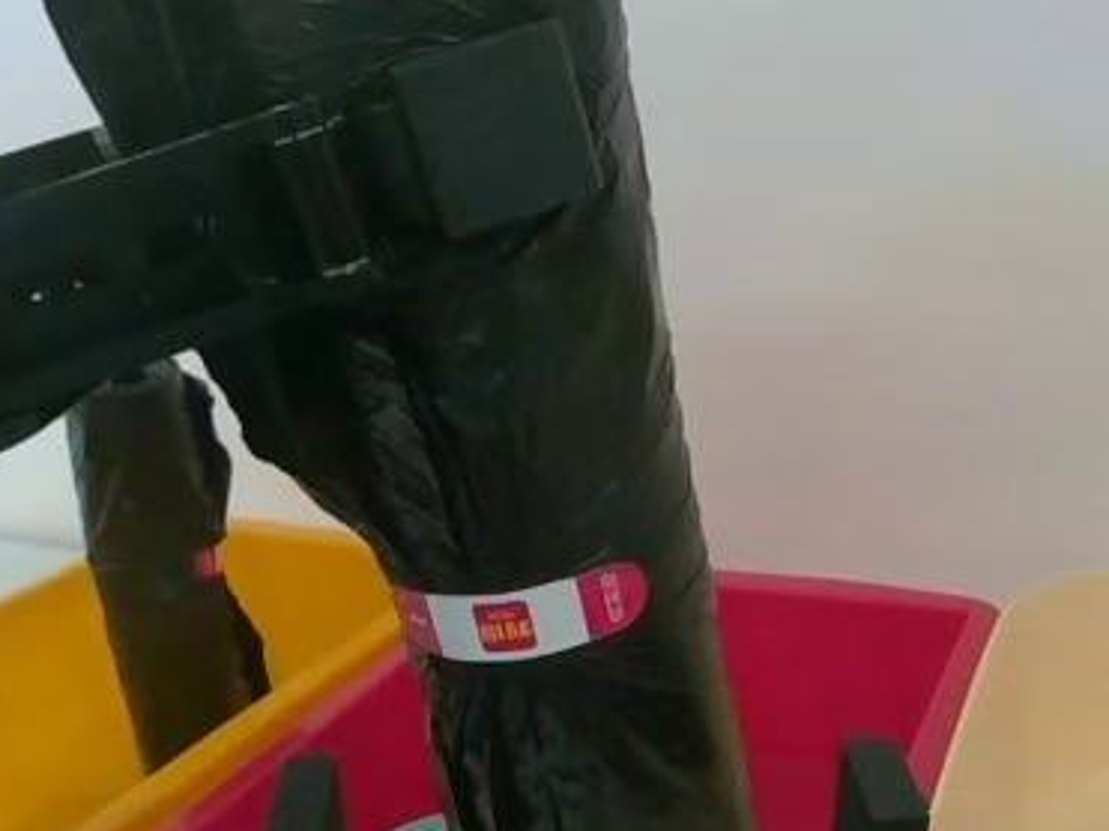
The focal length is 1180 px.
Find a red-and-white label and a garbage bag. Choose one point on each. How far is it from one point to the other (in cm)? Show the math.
Red-and-white label: pixel (560, 614), depth ≈ 15.7 cm
Garbage bag: pixel (482, 419), depth ≈ 14.3 cm
Offset across the image ≈ 2.7 cm
Depth offset = 15.7 − 14.3 = 1.4 cm
Straight-line distance = √(offset across the image² + depth offset²) = √(2.7² + 1.4²) = 3.0 cm
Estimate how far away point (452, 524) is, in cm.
15.1
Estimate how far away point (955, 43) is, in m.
0.41
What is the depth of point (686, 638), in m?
0.17
